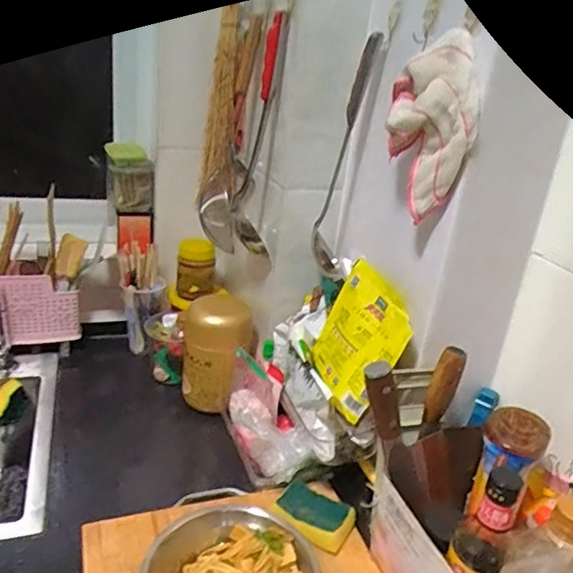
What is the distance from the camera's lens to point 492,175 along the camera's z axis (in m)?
0.619

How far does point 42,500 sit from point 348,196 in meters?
0.609

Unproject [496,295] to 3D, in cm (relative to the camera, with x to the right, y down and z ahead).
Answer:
(26.5, 1.2, 69.3)

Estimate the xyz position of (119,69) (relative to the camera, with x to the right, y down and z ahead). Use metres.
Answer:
(-0.322, -0.418, 1.057)

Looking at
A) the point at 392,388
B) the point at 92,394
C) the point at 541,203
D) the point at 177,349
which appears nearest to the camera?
the point at 392,388

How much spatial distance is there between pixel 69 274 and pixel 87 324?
129mm

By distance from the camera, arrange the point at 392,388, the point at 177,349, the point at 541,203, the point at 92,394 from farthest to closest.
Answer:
the point at 92,394 > the point at 177,349 > the point at 541,203 > the point at 392,388

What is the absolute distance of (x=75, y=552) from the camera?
0.647 m

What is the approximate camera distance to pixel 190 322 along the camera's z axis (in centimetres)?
90.0

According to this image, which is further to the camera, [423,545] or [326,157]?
[326,157]

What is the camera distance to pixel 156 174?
105.8 centimetres

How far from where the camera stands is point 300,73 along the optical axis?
820 mm

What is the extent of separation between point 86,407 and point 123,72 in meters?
0.633

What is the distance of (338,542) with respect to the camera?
2.222 ft

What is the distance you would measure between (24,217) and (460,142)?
0.741 meters

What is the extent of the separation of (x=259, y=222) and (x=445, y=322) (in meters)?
0.383

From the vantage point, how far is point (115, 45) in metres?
1.081

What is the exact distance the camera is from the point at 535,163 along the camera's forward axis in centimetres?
64.0

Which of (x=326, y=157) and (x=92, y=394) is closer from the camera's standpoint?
(x=326, y=157)

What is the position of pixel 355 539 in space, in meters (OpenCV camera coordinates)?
(0.087, 0.319, 0.692)

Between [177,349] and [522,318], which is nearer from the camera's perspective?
[522,318]

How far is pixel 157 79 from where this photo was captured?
1083 millimetres

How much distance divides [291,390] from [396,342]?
177 millimetres
